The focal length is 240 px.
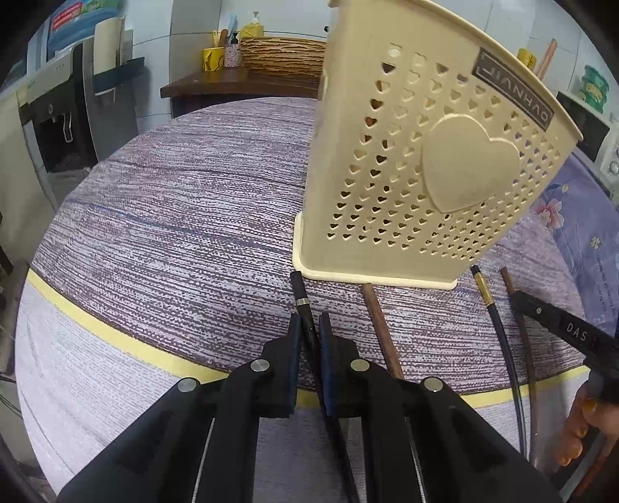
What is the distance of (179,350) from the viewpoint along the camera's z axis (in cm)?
10.8

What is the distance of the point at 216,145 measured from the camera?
0.24 meters

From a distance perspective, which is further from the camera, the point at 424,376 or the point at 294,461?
the point at 424,376

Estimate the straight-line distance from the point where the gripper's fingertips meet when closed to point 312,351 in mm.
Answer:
18

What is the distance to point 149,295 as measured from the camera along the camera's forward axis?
12.3 centimetres

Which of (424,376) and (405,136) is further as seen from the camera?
(424,376)

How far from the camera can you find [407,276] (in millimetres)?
155

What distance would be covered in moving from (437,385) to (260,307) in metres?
0.10

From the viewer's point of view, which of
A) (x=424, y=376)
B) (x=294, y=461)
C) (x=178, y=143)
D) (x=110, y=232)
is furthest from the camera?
(x=178, y=143)

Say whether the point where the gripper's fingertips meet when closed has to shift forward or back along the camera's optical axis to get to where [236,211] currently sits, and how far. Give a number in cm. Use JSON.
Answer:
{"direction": "forward", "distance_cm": 4.5}

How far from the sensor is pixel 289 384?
7.1cm

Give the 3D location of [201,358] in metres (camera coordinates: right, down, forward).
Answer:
(-0.058, 0.052, 0.110)

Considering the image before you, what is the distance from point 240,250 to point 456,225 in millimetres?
136

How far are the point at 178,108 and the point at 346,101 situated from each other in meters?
0.84

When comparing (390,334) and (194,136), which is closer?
(390,334)

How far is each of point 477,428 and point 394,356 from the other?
8.3 cm

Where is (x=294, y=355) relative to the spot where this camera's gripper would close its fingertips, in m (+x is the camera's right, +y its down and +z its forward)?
(-0.006, 0.002, -0.044)

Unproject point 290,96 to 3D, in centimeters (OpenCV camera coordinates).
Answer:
(-5.4, -44.3, 53.2)

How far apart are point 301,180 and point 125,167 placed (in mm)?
204

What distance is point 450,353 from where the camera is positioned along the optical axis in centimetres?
13.3

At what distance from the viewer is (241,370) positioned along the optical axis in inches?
2.89

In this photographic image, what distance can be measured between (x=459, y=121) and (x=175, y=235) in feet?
0.60

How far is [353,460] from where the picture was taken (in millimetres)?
88

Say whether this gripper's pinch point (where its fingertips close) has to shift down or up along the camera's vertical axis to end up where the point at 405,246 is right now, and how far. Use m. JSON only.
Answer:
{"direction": "up", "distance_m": 0.043}

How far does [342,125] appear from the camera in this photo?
0.244 feet

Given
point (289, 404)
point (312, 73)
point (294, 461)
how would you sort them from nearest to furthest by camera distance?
point (289, 404) < point (294, 461) < point (312, 73)

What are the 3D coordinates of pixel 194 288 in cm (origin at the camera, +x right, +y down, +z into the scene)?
(-7.1, 1.7, 13.3)
